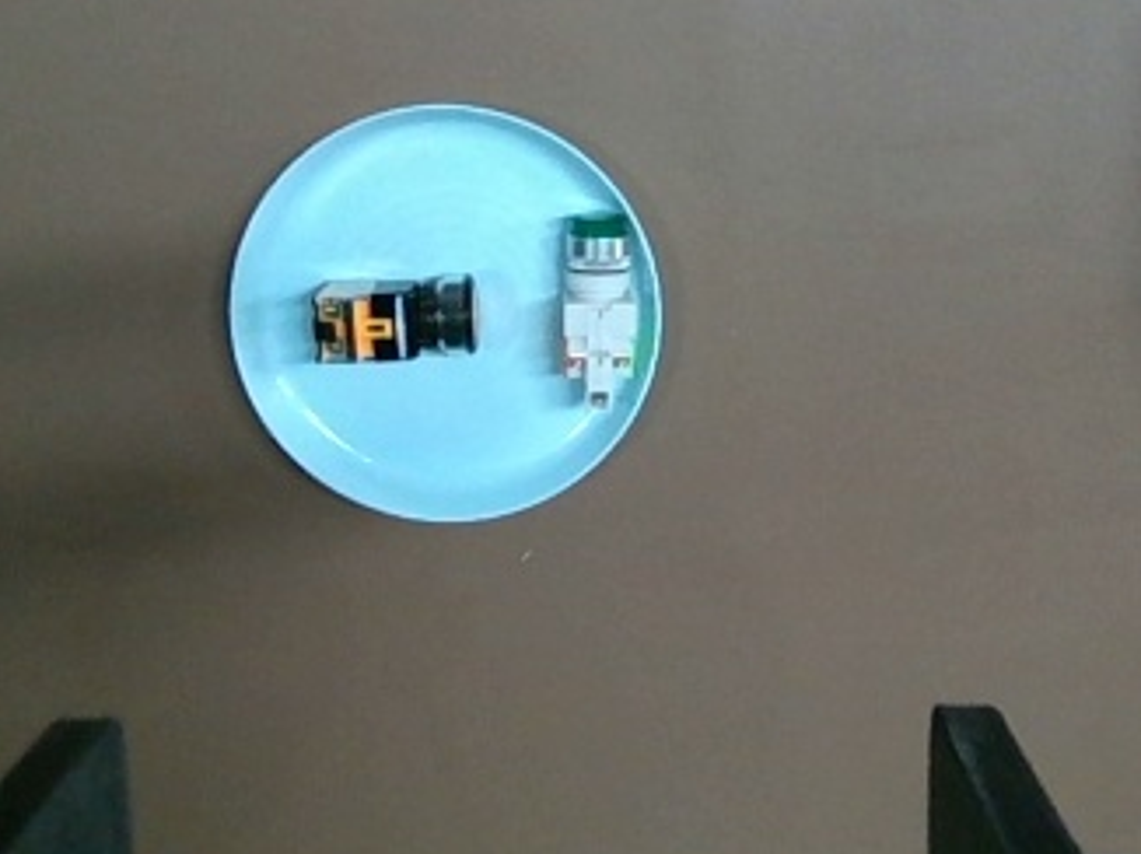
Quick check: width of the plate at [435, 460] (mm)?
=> 188 mm or so.
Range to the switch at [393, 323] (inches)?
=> Maybe 22.3 in.
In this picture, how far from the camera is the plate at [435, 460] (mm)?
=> The depth is 610 mm.
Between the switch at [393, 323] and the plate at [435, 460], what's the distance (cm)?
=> Looks like 7.9 cm.
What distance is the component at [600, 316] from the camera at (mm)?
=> 569 mm, roughly.
